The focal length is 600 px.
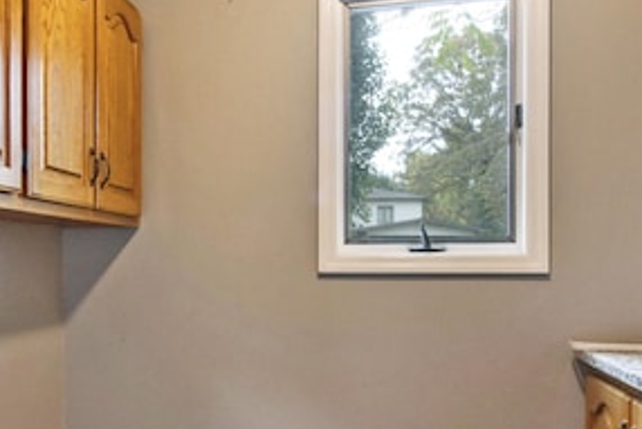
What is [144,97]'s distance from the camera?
2173mm

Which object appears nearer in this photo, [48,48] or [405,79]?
[48,48]

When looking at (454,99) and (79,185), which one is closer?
(79,185)

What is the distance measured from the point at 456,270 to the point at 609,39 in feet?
2.72

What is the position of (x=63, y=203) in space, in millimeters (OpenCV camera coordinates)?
(-739, -32, 1618)

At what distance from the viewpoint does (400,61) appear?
2211 millimetres

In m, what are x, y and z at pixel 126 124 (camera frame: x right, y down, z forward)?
(-0.69, -0.31, 2.04)

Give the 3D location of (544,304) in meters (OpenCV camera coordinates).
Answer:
(0.67, 0.29, 2.01)

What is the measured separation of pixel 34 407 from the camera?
1.91 m

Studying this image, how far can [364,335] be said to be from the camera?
205 centimetres

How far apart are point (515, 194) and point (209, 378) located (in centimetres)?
120

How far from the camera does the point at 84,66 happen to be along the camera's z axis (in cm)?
176

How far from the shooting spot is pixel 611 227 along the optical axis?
2.02 metres

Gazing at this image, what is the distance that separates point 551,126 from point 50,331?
5.98 ft

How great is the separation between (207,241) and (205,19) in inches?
31.4

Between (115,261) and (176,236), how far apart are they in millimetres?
255

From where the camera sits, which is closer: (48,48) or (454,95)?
(48,48)

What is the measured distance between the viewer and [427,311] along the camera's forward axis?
2035 millimetres

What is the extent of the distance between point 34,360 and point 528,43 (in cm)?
194

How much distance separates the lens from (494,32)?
219 cm

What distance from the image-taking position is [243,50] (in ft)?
7.12
